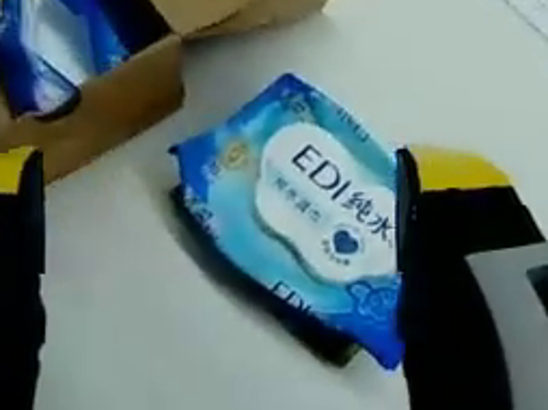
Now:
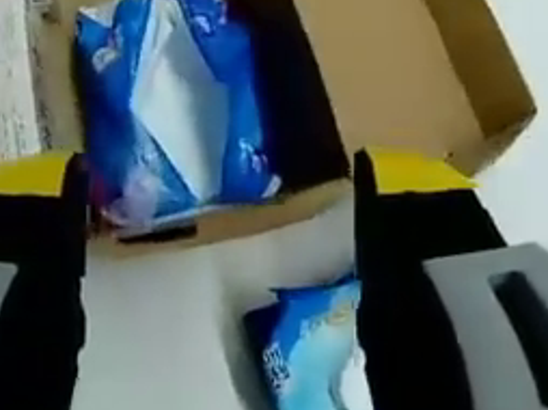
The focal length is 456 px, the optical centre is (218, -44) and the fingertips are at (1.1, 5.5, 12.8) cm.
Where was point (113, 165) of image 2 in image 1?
[22, 90]
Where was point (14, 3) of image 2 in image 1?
out of view
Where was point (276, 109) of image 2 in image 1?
[121, 20]
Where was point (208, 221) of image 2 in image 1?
[84, 83]
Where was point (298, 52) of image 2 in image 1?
out of view
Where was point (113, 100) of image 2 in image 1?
[11, 51]
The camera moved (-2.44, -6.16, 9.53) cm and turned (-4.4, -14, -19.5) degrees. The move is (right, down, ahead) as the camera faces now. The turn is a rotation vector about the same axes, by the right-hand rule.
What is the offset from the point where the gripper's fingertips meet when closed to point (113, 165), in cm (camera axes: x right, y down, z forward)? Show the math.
Match in image 1: (22, 90)
Lens distortion: too large to triangulate
Estimated depth ~ 17.5 cm
Right of the camera ~ -4.4 cm
Down from the camera ~ 8.8 cm
From the fingertips = (right, down, depth) - fingertips = (-4.4, 8.8, 17.5) - (1.1, 5.5, 12.8) = (-5.5, 3.3, 4.7) cm
Would closing now pinch that exact spot? no
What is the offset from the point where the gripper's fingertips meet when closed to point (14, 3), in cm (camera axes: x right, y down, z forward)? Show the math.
Match in image 1: out of view, so can't triangulate
Estimated depth ~ 21.1 cm
Right of the camera ~ -10.2 cm
Down from the camera ~ 2.4 cm
From the fingertips = (right, down, depth) - fingertips = (-10.2, 2.4, 21.1) - (1.1, 5.5, 12.8) = (-11.3, -3.1, 8.3) cm
Would closing now pinch that exact spot? no
